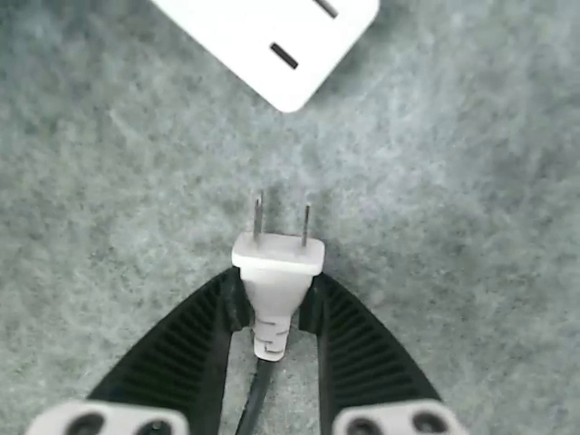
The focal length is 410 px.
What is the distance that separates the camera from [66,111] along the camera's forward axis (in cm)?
10.3

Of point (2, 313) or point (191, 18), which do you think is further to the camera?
point (2, 313)

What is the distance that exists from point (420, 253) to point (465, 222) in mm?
15

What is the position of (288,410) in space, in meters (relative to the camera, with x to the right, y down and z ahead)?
(-0.004, 0.065, 0.138)

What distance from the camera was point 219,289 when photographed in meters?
0.108

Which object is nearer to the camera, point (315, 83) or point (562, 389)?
point (315, 83)

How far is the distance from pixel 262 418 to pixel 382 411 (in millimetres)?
77

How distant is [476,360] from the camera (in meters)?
0.134

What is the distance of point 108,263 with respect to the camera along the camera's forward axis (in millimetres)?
117

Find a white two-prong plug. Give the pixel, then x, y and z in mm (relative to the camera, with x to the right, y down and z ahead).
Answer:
(276,257), at (-6, 11, 107)

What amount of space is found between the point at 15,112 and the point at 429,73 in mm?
104

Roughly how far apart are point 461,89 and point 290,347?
0.090m

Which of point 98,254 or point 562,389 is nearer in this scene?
point 98,254

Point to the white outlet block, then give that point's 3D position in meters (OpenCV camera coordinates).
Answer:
(273, 36), at (-0.005, -0.036, 0.081)

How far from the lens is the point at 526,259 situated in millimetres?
122

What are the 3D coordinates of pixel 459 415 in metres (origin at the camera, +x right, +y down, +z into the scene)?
(0.056, 0.069, 0.142)

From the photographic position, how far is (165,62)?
0.329ft

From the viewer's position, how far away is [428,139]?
10.9 cm

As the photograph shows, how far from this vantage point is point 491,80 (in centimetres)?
10.4
